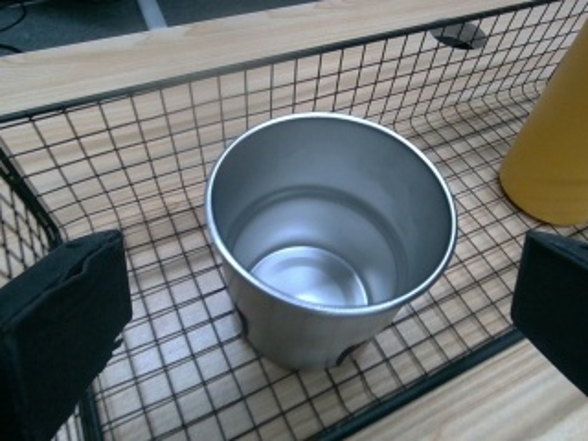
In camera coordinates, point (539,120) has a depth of 0.210 metres.
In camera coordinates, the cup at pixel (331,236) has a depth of 0.201 metres.
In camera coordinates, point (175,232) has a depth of 0.210 metres.
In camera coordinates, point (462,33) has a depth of 0.349 metres.
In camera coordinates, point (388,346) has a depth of 0.187 metres.
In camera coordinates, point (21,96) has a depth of 0.259 metres.
